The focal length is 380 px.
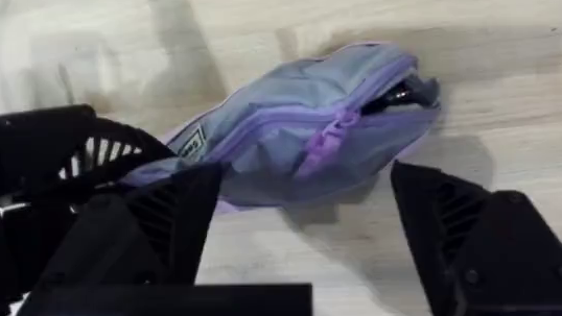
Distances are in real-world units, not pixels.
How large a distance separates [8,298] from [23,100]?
225 millimetres

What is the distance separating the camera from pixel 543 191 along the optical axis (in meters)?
0.264

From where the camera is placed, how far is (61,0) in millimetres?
319

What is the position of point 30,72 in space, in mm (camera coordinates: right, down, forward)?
(-213, -73, 336)

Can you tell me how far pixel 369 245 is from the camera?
29.8 cm

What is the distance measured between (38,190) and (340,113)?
0.162m

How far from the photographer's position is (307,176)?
224 millimetres

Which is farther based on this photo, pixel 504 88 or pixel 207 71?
pixel 207 71

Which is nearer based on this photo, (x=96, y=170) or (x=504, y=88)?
(x=96, y=170)

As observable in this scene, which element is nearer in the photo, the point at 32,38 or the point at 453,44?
the point at 453,44

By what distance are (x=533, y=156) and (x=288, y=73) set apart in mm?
184

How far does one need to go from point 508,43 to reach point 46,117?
11.44 inches

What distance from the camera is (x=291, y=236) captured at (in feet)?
1.018

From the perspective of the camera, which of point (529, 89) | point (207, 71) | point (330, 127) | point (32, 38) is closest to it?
point (330, 127)

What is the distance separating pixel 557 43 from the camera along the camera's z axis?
9.69 inches

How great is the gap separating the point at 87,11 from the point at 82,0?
1.0 cm

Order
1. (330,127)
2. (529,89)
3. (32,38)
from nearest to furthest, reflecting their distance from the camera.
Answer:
(330,127)
(529,89)
(32,38)

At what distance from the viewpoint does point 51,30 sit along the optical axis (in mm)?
325

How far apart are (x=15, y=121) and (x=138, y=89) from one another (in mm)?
122

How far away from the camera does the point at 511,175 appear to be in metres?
0.267

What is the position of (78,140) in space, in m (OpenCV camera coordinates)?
(-0.111, -0.010, 0.217)

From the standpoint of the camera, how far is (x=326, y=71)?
0.224 metres

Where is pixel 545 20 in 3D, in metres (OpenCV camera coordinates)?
(0.179, -0.094, 0.245)
